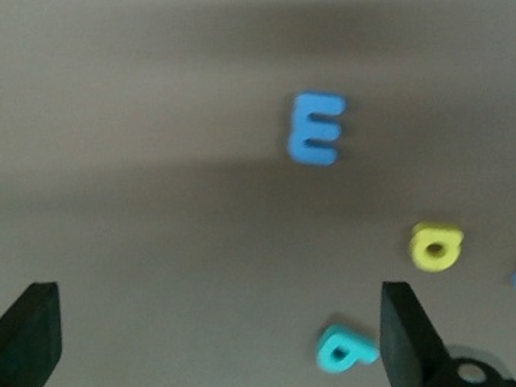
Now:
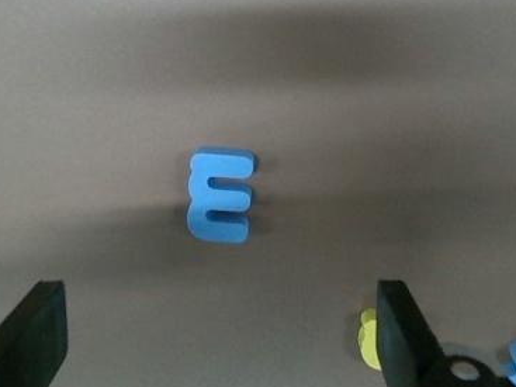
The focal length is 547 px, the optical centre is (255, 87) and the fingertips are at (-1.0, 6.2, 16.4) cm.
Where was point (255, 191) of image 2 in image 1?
[344, 125]
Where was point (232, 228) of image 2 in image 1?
[323, 153]
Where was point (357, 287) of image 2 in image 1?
[412, 207]
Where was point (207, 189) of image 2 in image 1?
[307, 122]
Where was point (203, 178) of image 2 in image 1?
[304, 113]
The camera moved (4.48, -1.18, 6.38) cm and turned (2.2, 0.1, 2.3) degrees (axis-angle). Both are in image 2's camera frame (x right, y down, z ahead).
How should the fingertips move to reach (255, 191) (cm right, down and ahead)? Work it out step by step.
Same point in image 1: (344, 125)
Lens distortion: small
Corrected for the turn = (344, 125) rotated by (-2.2, -0.1, -2.3) degrees = (345, 143)
Disparity in x = 345 - 255 = 90 px
Pixels from centre = 345 - 255 = 90 px
Depth = (focal length * move right - pixels from centre * move ahead) / disparity = (547 * 4.48 - 90 * 6.38) / 90 = (2450.56 - 574.2) / 90 = 1876.36 / 90 = 20.8 cm
Right of the camera = (x - centre x) * depth / focal length = (255 - 255) * 20.8 / 547 = 0.0 cm
Down from the camera = (y - centre y) * depth / focal length = (191 - 87) * 20.8 / 547 = 4.0 cm
Offset = (right, down, depth) - fingertips = (0.0, 4.0, 20.8) - (-1.0, 6.2, 16.4) = (1.0, -2.2, 4.4) cm
Would closing now pinch that exact spot? no
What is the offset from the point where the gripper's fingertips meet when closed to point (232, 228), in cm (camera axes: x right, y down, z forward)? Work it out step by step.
Same point in image 1: (323, 153)
Lens distortion: small
Corrected for the turn = (323, 153) rotated by (-2.2, -0.1, -2.3) degrees = (325, 172)
Disparity in x = 325 - 232 = 93 px
Pixels from centre = 325 - 255 = 70 px
Depth = (focal length * move right - pixels from centre * move ahead) / disparity = (547 * 4.48 - 70 * 6.38) / 93 = (2450.56 - 446.6) / 93 = 2003.96 / 93 = 21.5 cm
Right of the camera = (x - centre x) * depth / focal length = (232 - 255) * 21.5 / 547 = -0.9 cm
Down from the camera = (y - centre y) * depth / focal length = (228 - 87) * 21.5 / 547 = 5.5 cm
Offset = (right, down, depth) - fingertips = (-0.9, 5.5, 21.5) - (-1.0, 6.2, 16.4) = (0.1, -0.7, 5.1) cm
Would closing now pinch that exact spot? no
